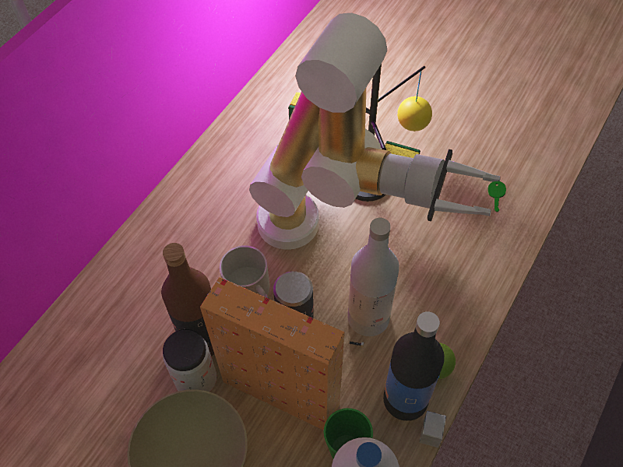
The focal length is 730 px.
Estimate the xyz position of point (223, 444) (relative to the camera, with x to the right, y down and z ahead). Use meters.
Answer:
(-0.143, 0.343, 1.179)

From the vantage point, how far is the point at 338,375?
107.9cm

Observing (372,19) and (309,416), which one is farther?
(372,19)

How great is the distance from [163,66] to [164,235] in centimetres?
32.0

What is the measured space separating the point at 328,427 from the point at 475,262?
17.59 inches

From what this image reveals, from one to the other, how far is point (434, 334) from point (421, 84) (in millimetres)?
790

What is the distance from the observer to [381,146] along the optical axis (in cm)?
123.9

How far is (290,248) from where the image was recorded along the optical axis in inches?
54.26

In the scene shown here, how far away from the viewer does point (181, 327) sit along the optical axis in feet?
3.81

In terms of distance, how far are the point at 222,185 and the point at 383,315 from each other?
17.75 inches

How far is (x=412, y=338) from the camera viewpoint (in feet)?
3.34

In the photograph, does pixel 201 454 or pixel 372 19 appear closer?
pixel 201 454

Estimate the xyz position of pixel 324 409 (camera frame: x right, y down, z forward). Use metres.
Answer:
(0.020, 0.269, 1.109)

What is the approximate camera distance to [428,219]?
106.6 centimetres

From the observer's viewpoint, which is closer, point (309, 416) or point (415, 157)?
point (415, 157)

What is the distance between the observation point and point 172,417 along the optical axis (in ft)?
3.88

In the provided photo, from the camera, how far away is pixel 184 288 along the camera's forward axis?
108.6 cm
